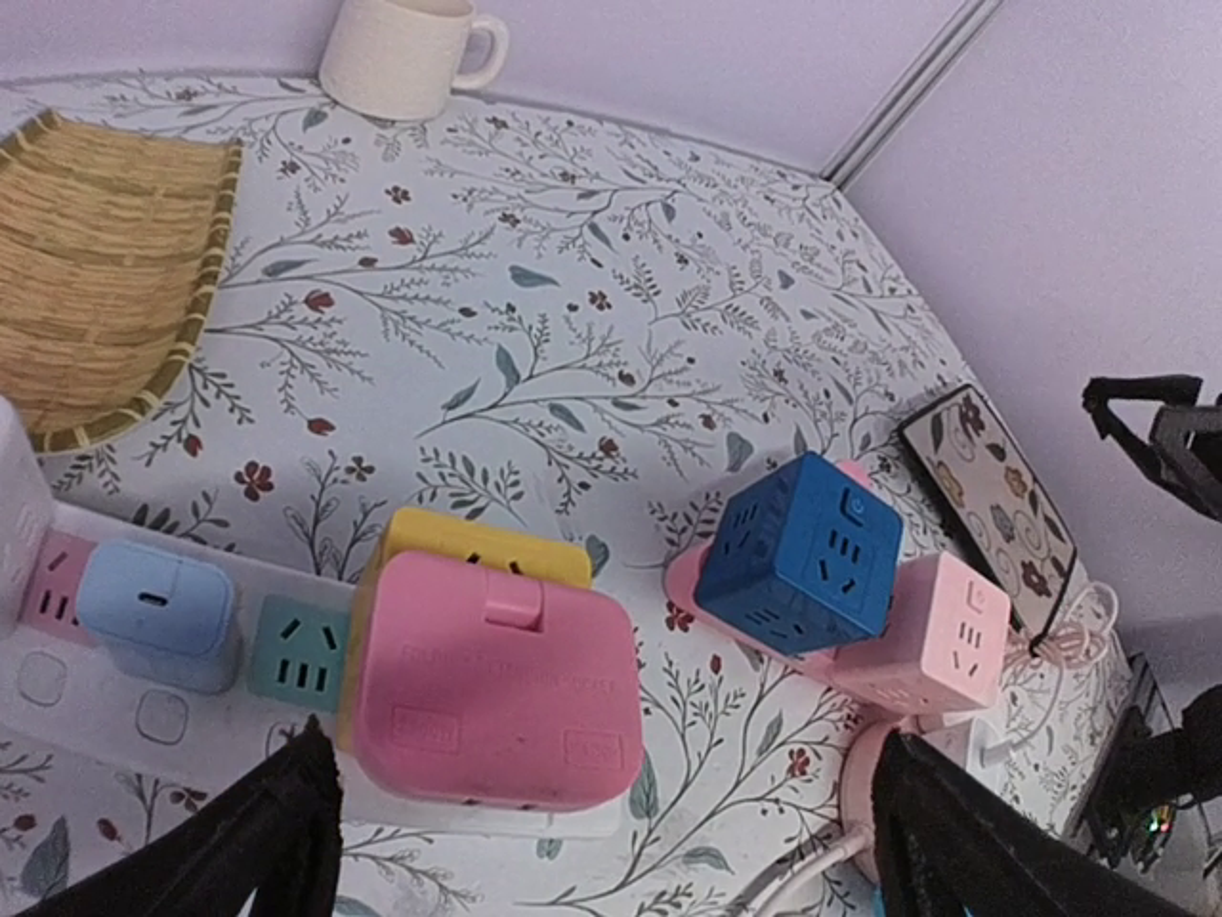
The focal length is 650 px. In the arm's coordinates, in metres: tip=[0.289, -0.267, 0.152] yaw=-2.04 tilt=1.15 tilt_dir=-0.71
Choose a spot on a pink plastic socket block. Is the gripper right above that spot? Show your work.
Pink plastic socket block: at (48, 610)
Where the gripper would land: (523, 798)
Gap right in the image ≈ -0.134 m
Gap up in the image ≈ 0.033 m
Image right, in the arm's axes = (cos(yaw), sin(yaw)) = (cos(-2.04), sin(-2.04)) = (-0.452, -0.892)
Image up, in the arm's axes = (-sin(yaw), cos(yaw)) = (0.892, -0.452)
Move = gap right · image right + gap up · image up = -0.134 · (-0.452, -0.892) + 0.033 · (0.892, -0.452) = (0.090, 0.105) m
New position = tip + move = (0.289, -0.267) + (0.090, 0.105) = (0.379, -0.162) m
Distance to move = √(0.090² + 0.105²) = 0.138 m
Lined up (within 0.02 m)? 0.138 ≥ 0.02, so no
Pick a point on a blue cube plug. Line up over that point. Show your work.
Blue cube plug: at (799, 568)
Where the gripper would land: (523, 798)
Gap right in the image ≈ 0.109 m
Gap up in the image ≈ 0.088 m
Image right, in the arm's axes = (cos(yaw), sin(yaw)) = (cos(-2.04), sin(-2.04)) = (-0.452, -0.892)
Image up, in the arm's axes = (-sin(yaw), cos(yaw)) = (0.892, -0.452)
Move = gap right · image right + gap up · image up = 0.109 · (-0.452, -0.892) + 0.088 · (0.892, -0.452) = (0.029, -0.137) m
New position = tip + move = (0.289, -0.267) + (0.029, -0.137) = (0.318, -0.404) m
Distance to move = √(0.029² + (-0.137)²) = 0.140 m
Lined up before moving (within 0.02 m)? 0.140 ≥ 0.02, so no
